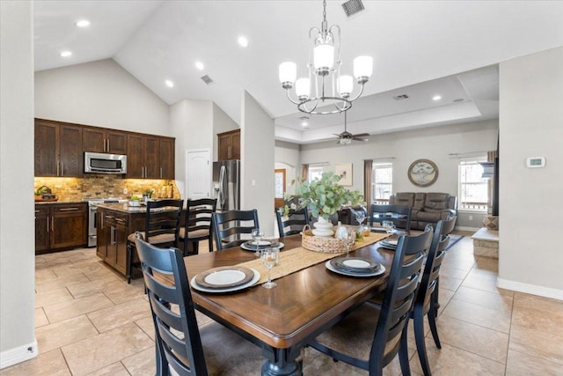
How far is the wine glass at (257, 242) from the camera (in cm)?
184.0
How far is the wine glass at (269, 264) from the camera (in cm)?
129.2
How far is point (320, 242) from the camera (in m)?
1.876
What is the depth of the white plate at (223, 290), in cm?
121.1
